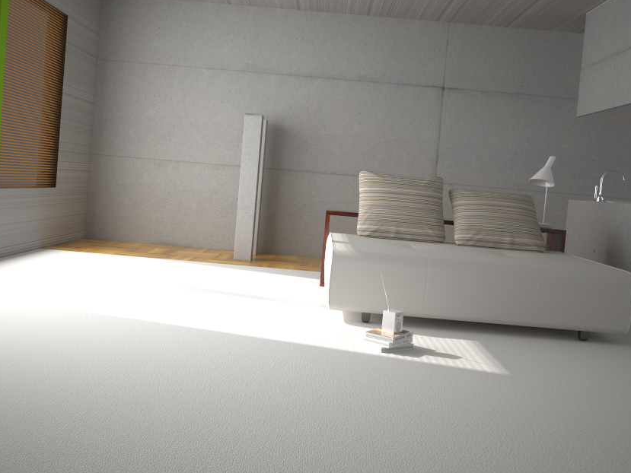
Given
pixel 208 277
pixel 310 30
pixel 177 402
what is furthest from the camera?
pixel 310 30

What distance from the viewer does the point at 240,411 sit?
9.25 feet

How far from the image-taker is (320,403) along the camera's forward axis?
9.87 feet

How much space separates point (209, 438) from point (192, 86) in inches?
264

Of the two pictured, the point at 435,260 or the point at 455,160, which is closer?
the point at 435,260

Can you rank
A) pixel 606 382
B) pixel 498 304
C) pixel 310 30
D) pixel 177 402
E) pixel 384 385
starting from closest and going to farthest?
1. pixel 177 402
2. pixel 384 385
3. pixel 606 382
4. pixel 498 304
5. pixel 310 30

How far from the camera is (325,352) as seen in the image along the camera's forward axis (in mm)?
3902

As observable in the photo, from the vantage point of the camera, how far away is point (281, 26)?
27.9 ft

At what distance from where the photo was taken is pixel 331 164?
862 cm

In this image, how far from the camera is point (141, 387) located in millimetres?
3021

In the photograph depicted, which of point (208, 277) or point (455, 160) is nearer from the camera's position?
point (208, 277)

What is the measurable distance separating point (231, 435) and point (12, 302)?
8.65 ft

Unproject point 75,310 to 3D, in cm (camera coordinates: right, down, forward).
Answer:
(-157, 48, 445)

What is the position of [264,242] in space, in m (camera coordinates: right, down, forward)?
(-0.66, 0.07, 8.71)

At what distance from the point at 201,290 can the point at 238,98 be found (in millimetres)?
3732

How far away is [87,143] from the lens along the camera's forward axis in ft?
27.7

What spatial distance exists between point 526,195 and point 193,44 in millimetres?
4677

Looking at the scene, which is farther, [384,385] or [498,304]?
[498,304]

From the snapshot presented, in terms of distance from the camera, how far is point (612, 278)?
4.71 meters

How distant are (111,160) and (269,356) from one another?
5.72 metres

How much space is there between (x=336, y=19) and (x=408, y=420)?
6624mm

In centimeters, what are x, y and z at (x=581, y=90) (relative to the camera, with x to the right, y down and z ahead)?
(302, -166, 757)

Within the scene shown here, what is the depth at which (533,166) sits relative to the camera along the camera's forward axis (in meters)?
8.60
